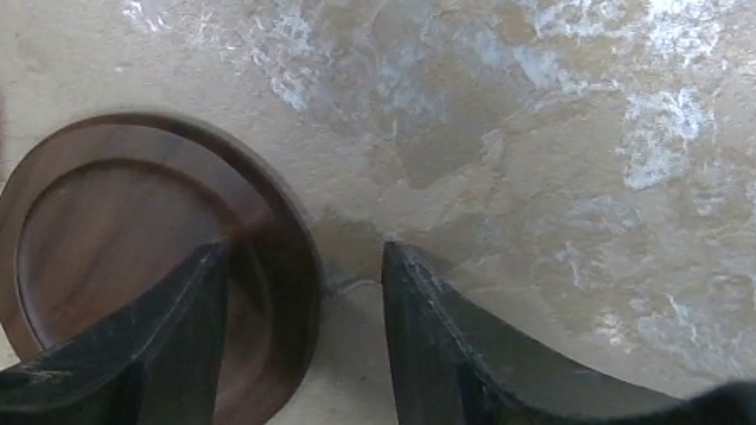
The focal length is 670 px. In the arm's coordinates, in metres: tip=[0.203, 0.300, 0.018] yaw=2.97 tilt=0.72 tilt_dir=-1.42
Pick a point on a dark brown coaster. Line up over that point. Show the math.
Dark brown coaster: pixel (120, 194)
Going straight down, the gripper lands at: (308, 252)
Error right in the picture: about -0.046 m
Error up in the picture: about 0.011 m
Picture right, in the arm's axes = (cos(yaw), sin(yaw)) = (cos(2.97), sin(2.97)) = (-0.985, 0.171)
Picture up, in the arm's axes = (-sin(yaw), cos(yaw)) = (-0.171, -0.985)
Move = error right * picture right + error up * picture up = -0.046 * (-0.985, 0.171) + 0.011 * (-0.171, -0.985) = (0.043, -0.019) m
Target = tip + move = (0.203, 0.300) + (0.043, -0.019) = (0.246, 0.281) m
Length of the move = sqrt(0.043^2 + (-0.019)^2) = 0.047 m
Lined up to begin with (within 0.02 m)? 0.047 >= 0.02, so no
